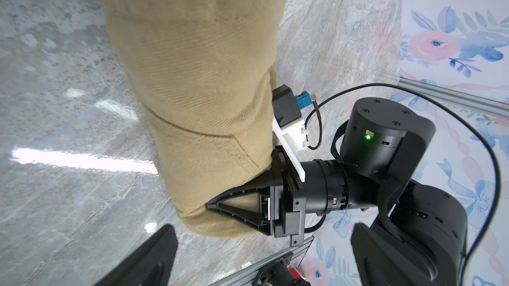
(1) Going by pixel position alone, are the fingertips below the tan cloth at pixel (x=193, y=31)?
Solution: yes
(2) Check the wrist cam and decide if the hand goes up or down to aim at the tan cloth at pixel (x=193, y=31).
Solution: up
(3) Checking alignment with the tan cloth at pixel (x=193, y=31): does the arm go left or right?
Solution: left
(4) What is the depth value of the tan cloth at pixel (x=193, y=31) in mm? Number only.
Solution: 76
